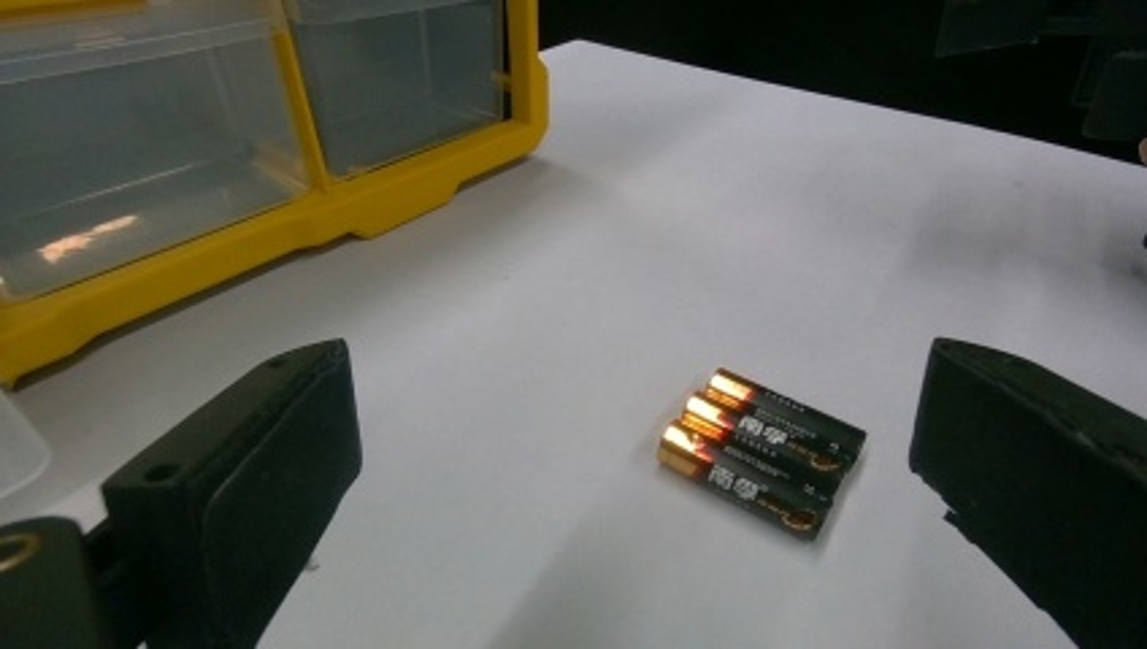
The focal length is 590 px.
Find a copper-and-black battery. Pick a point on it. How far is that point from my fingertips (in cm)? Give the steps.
Where the fingertips would meet: at (626, 358), depth: about 11.2 cm
Copper-and-black battery: at (761, 493), depth: about 16.5 cm
Ahead = object depth - fingertip depth = 16.5 - 11.2 = 5.3 cm
Right of the fingertips: about 4.3 cm
Down from the fingertips: about 4.1 cm
Straight-line distance = sqrt(ahead^2 + right^2 + down^2) = sqrt(5.3^2 + 4.3^2 + 4.1^2) = 8.0 cm
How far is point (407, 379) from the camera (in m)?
0.205
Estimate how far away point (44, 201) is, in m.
0.186
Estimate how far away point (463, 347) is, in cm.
21.9
